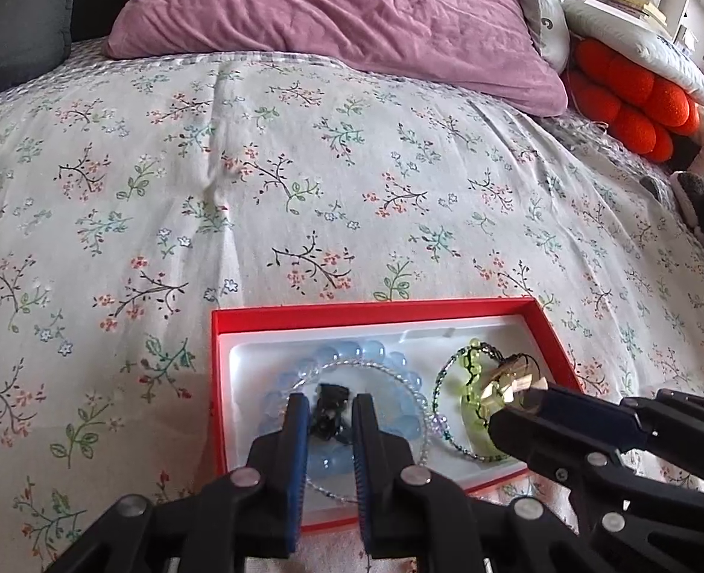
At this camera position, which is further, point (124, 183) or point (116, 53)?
point (116, 53)

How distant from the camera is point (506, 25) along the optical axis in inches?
21.28

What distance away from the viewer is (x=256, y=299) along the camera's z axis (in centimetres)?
21.8

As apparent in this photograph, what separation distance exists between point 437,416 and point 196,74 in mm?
390

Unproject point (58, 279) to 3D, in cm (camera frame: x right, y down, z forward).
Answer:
(-18.8, -0.8, 18.5)

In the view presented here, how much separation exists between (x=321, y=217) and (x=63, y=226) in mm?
199

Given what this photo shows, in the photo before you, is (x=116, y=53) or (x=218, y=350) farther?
(x=116, y=53)

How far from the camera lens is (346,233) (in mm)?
268

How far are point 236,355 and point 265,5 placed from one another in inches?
19.94

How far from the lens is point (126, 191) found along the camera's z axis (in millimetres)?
249

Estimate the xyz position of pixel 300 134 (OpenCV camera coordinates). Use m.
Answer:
(-0.043, -0.133, 0.302)

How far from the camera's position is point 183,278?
0.691 feet

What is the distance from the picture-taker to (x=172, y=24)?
379 mm

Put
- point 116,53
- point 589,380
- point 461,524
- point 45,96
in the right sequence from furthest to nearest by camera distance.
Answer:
point 116,53 → point 45,96 → point 589,380 → point 461,524

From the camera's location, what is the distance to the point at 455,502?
0.217 feet

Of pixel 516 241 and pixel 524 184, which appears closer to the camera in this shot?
pixel 516 241

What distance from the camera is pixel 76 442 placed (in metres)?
0.132

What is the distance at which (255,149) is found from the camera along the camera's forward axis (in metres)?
0.281

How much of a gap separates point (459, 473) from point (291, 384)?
0.086m

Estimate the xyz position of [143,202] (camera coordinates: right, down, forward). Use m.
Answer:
(-0.157, -0.067, 0.247)

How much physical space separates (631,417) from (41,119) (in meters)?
0.505

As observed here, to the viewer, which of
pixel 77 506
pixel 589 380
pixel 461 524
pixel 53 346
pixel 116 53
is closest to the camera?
pixel 461 524

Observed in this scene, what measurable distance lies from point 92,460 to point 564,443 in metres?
0.201
